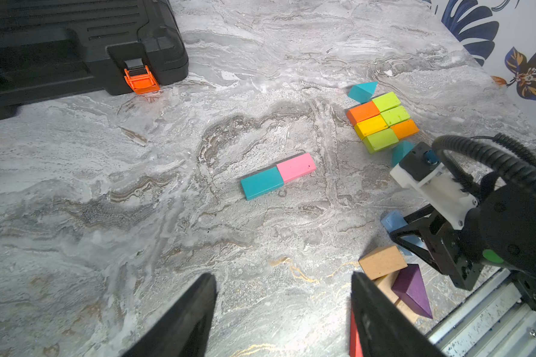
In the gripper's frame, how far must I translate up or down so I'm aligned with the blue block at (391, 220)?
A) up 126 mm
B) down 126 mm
B) down 126 mm
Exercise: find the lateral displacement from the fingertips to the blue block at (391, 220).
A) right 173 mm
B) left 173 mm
A) right 173 mm
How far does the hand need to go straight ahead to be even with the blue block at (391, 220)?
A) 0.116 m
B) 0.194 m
B) 0.194 m
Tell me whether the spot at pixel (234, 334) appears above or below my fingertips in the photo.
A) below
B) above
A) below
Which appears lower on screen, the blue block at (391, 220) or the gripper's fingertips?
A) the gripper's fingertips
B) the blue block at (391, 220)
A) the gripper's fingertips
